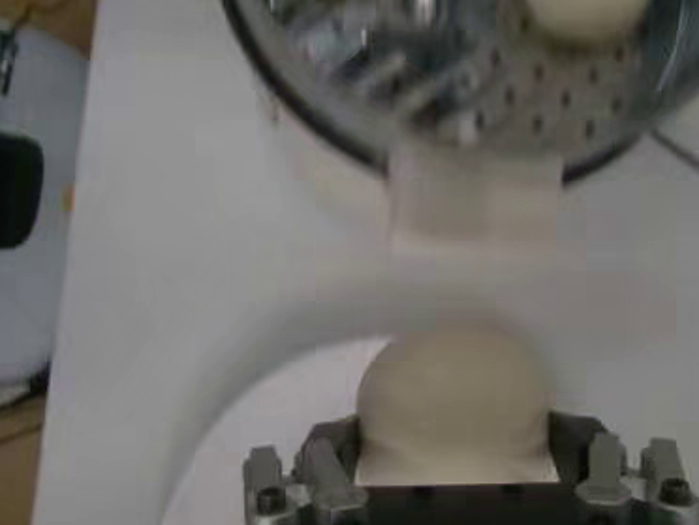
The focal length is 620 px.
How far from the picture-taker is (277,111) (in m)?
0.51

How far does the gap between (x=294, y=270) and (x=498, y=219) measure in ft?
0.73

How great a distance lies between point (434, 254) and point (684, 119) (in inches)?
10.36

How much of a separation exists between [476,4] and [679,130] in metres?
0.27

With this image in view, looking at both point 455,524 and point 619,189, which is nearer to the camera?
point 455,524

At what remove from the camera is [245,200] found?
49.8 cm

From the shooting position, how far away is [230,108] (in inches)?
20.09

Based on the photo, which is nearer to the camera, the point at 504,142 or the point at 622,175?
the point at 504,142

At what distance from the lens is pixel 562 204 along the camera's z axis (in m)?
0.51

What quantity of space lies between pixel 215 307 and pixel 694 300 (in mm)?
396

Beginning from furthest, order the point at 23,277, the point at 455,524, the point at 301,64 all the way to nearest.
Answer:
the point at 23,277 > the point at 301,64 > the point at 455,524

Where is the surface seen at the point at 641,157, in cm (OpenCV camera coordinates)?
(25.7, -9.3, 51.9)

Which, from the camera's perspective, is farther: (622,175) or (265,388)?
(622,175)

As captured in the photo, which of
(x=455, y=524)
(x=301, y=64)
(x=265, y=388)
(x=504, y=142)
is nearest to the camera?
(x=455, y=524)

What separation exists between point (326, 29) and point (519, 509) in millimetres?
294

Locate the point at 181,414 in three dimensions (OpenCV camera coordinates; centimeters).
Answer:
(-12.1, 11.1, 46.7)

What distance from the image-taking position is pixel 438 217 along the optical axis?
0.988 ft

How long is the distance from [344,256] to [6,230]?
2.214 ft

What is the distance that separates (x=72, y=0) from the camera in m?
1.31

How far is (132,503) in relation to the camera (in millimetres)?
455

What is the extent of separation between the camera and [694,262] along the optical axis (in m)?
0.50

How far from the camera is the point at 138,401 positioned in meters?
0.47

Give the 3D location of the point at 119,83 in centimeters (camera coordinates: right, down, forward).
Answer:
(-17.3, -13.5, 50.9)
